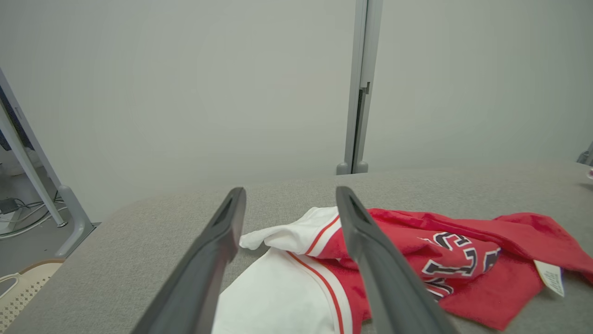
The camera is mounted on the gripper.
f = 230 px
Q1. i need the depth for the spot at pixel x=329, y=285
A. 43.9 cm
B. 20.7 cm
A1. B

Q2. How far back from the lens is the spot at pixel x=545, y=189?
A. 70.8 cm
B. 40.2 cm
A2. B

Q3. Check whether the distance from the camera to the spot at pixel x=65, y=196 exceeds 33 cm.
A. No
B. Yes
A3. B

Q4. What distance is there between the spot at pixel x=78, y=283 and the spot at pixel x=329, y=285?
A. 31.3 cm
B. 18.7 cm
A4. A

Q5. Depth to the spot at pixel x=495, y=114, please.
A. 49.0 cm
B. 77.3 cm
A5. B

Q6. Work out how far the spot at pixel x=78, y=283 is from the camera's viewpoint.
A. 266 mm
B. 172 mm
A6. A

